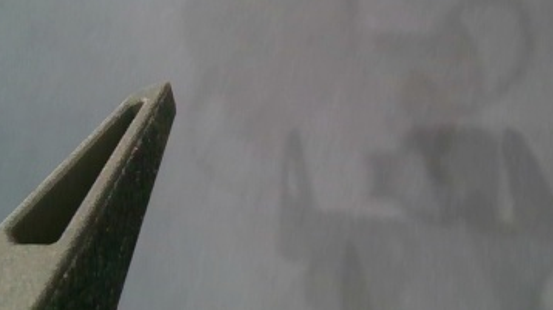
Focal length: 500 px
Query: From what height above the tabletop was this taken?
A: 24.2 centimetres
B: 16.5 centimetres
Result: A: 24.2 centimetres
